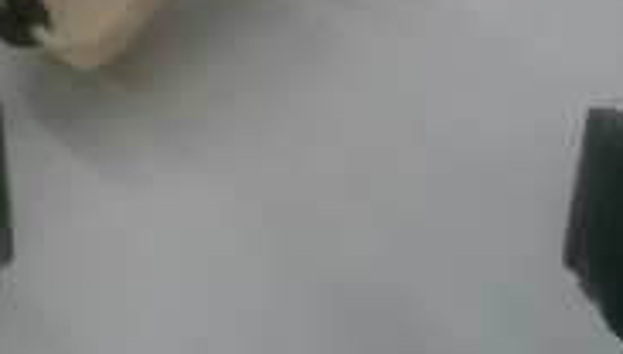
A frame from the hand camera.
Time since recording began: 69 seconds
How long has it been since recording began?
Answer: 69 seconds
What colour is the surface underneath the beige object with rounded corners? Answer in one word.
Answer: Grey
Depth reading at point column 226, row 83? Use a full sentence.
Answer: In camera coordinates, point column 226, row 83 has a depth of 0.277 meters.
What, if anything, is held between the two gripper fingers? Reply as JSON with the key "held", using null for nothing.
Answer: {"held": null}
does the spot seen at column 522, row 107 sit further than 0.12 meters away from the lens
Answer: Yes.
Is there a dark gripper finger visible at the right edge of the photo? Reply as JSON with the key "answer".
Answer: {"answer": "yes"}
